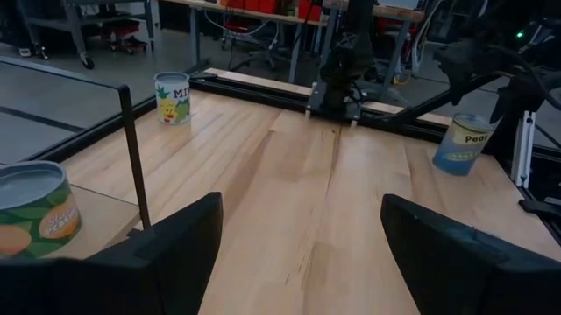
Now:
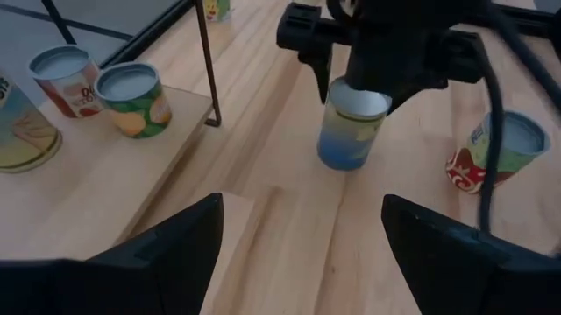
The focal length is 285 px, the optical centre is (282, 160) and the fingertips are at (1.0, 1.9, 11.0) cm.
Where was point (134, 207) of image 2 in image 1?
out of view
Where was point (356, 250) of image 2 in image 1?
out of view
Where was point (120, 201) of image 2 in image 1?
out of view
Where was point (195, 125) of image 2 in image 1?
[114, 234]
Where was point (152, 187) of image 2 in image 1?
out of view
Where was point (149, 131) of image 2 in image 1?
[36, 250]
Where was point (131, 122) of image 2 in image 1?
[7, 238]
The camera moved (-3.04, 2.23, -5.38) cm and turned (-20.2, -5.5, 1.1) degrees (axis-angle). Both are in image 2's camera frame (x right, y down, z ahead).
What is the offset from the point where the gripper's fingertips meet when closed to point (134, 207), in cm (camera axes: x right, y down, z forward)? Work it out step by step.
Same point in image 1: out of view, so can't triangulate
Depth by eye ≈ 27.5 cm
Right of the camera = (x - centre x) * depth / focal length = (134 - 282) * 27.5 / 285 = -14.3 cm
Down from the camera = (y - centre y) * depth / focal length = (207 - 160) * 27.5 / 285 = 4.5 cm
Offset = (right, down, depth) - fingertips = (-14.3, 4.5, 27.5) - (1.0, 1.9, 11.0) = (-15.3, 2.6, 16.5) cm
Between the fingers? no
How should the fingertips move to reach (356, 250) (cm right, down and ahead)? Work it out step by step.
Same point in image 1: out of view, so can't triangulate
Depth by eye ≈ 30.8 cm
Right of the camera = (x - centre x) * depth / focal length = (356 - 282) * 30.8 / 285 = 8.0 cm
Down from the camera = (y - centre y) * depth / focal length = (250 - 160) * 30.8 / 285 = 9.7 cm
Offset = (right, down, depth) - fingertips = (8.0, 9.7, 30.8) - (1.0, 1.9, 11.0) = (7.0, 7.8, 19.8) cm
Between the fingers? no
